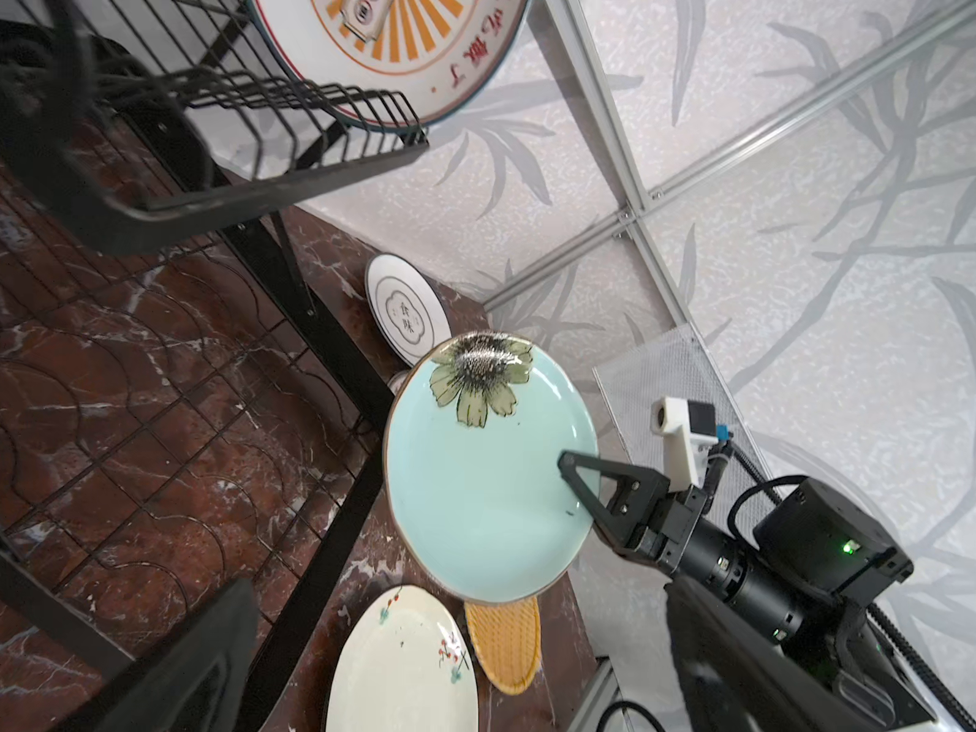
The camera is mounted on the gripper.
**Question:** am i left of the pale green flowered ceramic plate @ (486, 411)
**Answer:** yes

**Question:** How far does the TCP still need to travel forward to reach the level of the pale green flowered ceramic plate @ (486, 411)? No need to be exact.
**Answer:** Approximately 0.23m.

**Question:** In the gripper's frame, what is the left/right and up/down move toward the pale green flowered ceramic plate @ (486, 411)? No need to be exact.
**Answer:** 0.02m to the right / 0.10m down.

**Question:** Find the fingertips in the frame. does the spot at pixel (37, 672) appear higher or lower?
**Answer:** Lower.

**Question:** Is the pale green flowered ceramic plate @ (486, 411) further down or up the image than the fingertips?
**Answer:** Up.

